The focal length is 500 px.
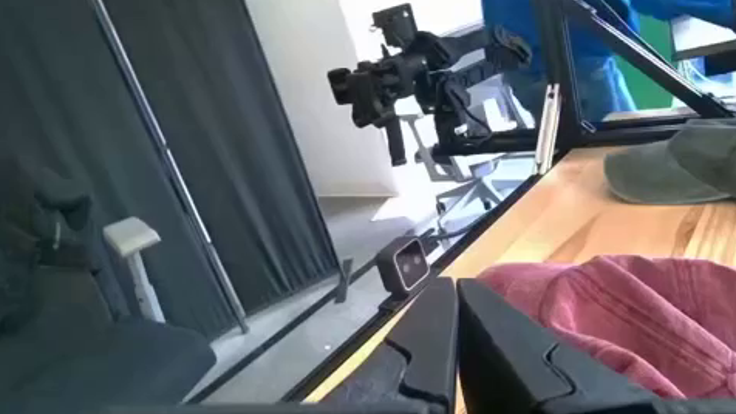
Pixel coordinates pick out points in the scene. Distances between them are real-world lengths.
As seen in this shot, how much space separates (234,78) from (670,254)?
1.88 meters

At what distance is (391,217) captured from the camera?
3.12 m

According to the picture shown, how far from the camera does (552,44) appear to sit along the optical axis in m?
0.74

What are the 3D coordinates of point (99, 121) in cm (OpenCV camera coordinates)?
(-91.5, -29.4, 180.8)

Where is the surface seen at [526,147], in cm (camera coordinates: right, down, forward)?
(27.3, -10.2, 84.2)

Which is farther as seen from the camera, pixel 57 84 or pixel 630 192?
pixel 57 84

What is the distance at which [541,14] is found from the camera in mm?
728

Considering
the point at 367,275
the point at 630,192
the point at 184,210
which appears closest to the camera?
the point at 630,192

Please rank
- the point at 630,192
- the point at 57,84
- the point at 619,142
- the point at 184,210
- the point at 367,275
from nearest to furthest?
the point at 630,192
the point at 619,142
the point at 57,84
the point at 184,210
the point at 367,275

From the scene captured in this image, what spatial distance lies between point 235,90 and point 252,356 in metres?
1.08

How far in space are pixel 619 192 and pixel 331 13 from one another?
8.506ft

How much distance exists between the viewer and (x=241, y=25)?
2.01m

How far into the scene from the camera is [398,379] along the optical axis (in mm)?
63

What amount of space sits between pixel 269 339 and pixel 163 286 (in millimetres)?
479

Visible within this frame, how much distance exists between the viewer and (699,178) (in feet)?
1.68

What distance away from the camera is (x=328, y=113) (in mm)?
3231

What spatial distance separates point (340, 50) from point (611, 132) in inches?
94.34

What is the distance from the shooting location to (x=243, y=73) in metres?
2.06

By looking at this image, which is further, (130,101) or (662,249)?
(130,101)

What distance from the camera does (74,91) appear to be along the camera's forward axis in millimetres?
1755

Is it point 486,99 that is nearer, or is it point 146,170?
point 486,99

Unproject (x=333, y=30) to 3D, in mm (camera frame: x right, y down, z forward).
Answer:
(-192, -1016, 2920)

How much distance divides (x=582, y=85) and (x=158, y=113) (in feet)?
5.33
